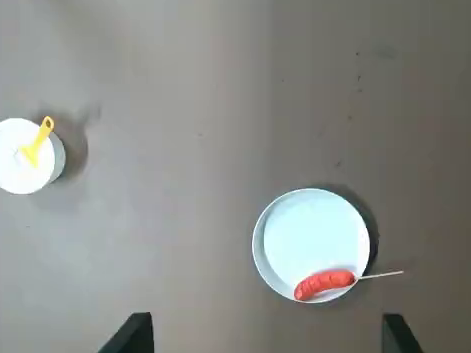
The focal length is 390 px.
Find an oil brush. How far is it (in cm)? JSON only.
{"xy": [37, 142], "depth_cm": 60.4}
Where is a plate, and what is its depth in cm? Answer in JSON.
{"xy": [310, 235], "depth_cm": 62.0}
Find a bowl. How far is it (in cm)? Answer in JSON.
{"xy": [15, 162], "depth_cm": 62.2}
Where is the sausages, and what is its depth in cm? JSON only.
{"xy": [324, 283], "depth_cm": 60.4}
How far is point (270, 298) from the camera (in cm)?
64.0
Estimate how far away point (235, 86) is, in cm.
61.1
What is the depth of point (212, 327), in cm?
65.3
